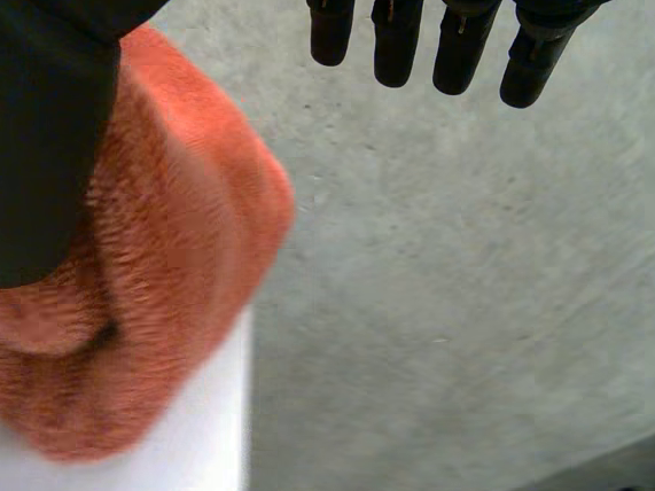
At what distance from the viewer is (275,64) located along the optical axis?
1.573 ft

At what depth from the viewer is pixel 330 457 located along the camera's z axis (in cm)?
81.9

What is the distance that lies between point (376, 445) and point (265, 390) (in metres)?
0.249

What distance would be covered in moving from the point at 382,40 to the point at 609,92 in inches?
20.16

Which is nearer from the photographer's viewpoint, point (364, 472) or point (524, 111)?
point (524, 111)

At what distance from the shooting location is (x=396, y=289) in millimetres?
647

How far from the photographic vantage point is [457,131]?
1.772ft

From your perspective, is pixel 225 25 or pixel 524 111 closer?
pixel 225 25

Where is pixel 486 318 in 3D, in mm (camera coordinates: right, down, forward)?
(241, 110, 692)

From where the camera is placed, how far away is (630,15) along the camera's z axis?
49.8 cm

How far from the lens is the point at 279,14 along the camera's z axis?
0.456 m

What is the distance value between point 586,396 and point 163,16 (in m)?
0.877

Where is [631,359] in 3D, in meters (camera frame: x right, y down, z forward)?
(0.512, 0.193, 0.775)

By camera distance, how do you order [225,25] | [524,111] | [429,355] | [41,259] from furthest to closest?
[429,355] > [524,111] > [225,25] > [41,259]

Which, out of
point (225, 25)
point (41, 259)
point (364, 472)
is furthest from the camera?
point (364, 472)

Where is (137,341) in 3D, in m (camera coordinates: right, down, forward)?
(-0.043, 0.022, 0.100)

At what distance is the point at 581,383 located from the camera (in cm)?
79.2

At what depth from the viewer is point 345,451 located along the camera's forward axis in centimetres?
81.4

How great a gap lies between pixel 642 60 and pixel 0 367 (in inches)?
25.69

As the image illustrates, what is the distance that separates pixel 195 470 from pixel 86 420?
0.052m

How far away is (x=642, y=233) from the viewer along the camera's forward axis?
64.6cm

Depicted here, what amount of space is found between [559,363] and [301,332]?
0.438m

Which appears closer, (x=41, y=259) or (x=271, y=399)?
(x=41, y=259)
